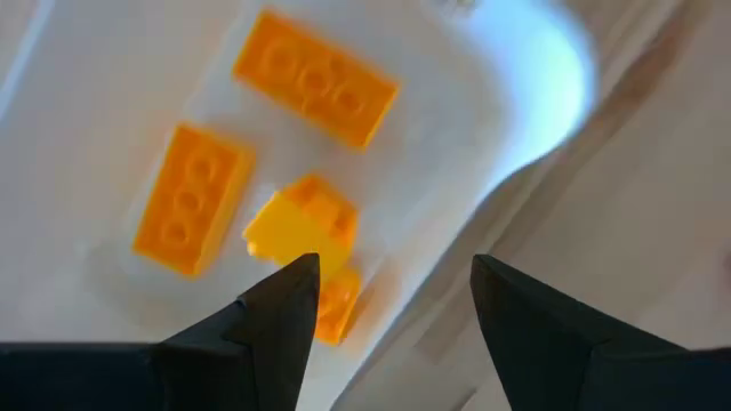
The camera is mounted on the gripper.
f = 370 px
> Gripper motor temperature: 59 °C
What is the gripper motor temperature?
59 °C
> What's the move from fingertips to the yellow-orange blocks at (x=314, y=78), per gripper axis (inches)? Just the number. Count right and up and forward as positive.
-1.3, 2.1, 2.8
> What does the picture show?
A gripper's two black fingers are above a whitish container holding several orange and yellow toy bricks, on a light brown surface.
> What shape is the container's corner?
Rounded
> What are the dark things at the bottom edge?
Gripper fingers
